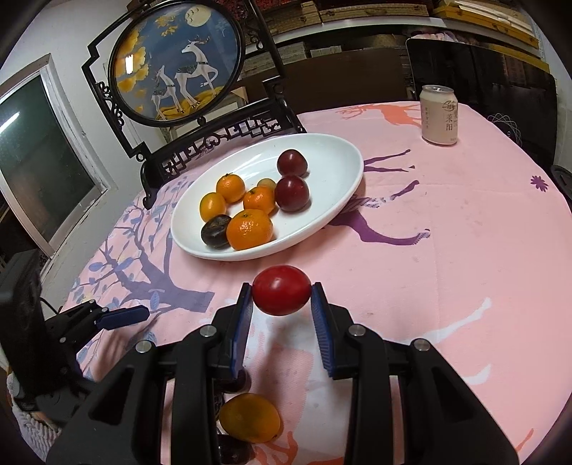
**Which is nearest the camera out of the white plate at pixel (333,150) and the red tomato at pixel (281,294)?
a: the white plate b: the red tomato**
b

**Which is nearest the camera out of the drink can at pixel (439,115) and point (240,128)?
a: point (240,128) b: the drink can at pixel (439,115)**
b

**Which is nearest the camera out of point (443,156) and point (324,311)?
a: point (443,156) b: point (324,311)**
b

